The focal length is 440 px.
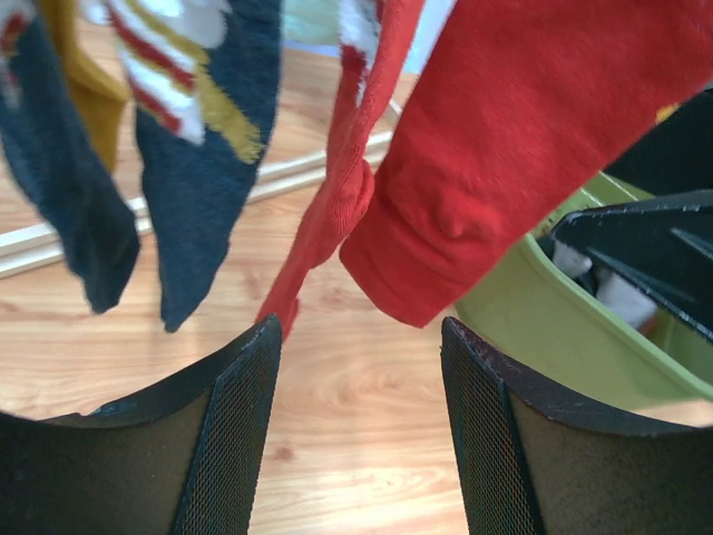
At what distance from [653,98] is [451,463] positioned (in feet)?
1.217

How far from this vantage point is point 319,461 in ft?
1.279

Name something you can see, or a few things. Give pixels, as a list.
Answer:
- red socks (501, 190)

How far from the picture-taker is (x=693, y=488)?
41 mm

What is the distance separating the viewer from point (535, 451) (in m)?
0.069

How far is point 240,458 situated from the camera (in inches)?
3.99

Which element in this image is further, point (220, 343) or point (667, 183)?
point (220, 343)

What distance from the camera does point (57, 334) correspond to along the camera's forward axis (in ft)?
1.233

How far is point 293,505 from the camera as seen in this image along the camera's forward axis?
1.204 ft

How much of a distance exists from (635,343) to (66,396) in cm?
47.1

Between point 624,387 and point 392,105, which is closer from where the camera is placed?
point 624,387

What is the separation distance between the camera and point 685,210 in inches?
5.27

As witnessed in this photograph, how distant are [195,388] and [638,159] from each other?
21.8 centimetres

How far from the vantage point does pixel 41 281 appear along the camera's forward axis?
1.290 ft

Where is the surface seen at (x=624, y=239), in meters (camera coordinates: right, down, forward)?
(0.088, -0.011, 0.146)

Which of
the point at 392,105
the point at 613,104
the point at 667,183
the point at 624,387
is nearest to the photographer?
the point at 613,104

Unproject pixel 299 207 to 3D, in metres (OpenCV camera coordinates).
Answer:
(-0.078, -0.075, 0.524)

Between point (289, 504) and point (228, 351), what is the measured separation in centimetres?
31.2
